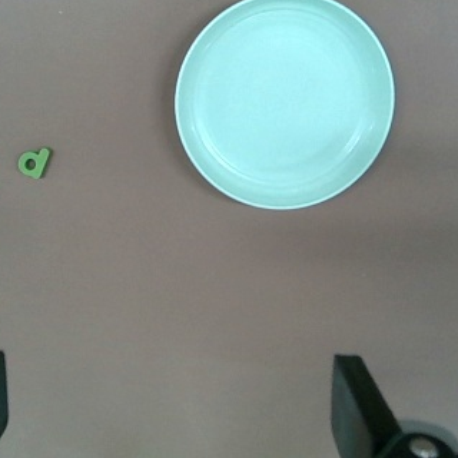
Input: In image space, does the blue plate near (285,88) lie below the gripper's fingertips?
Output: No.
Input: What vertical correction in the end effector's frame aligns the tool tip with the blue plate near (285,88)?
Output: Up by 9.0 cm.
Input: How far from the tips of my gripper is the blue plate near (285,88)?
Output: 38.6 cm.
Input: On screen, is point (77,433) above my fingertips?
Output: No.
